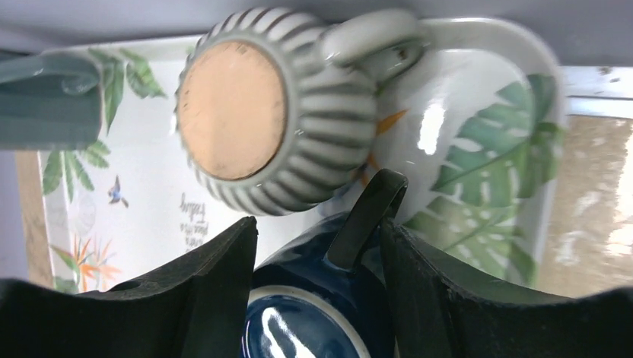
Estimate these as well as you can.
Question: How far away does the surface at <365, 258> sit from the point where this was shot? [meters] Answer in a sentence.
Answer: The range from the camera to the surface at <365, 258> is 0.127 meters.

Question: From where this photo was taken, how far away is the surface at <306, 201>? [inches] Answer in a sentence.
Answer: The surface at <306, 201> has a depth from the camera of 5.8 inches.

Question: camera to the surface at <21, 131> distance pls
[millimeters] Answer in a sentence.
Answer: From the viewpoint of this photo, the surface at <21, 131> is 265 millimeters away.

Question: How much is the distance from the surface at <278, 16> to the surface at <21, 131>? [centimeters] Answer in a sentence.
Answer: The surface at <278, 16> and the surface at <21, 131> sit about 25.6 centimeters from each other.

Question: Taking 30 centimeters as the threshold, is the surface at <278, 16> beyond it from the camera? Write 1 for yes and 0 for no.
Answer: 0

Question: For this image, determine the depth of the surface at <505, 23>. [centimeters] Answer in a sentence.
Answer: The distance between the lens and the surface at <505, 23> is 14.3 centimeters.

